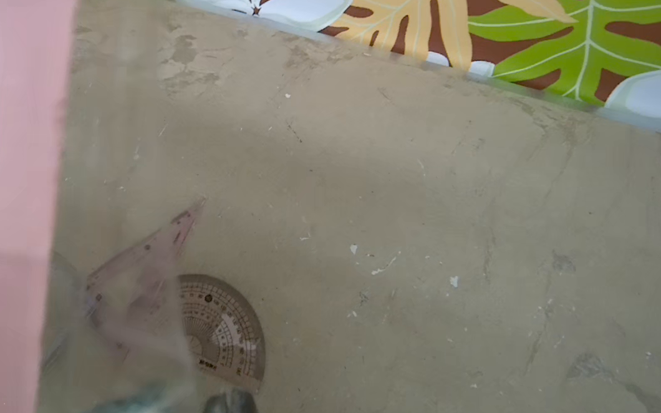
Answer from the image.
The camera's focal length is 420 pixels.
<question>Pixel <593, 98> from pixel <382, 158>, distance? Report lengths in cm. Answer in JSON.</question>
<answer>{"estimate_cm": 26.5}</answer>
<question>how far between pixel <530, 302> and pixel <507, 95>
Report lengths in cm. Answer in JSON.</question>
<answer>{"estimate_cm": 21.6}</answer>
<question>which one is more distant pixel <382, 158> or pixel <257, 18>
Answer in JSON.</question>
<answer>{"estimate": "pixel <257, 18>"}</answer>
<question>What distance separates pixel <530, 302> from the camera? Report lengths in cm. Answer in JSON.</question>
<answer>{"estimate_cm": 34.2}</answer>
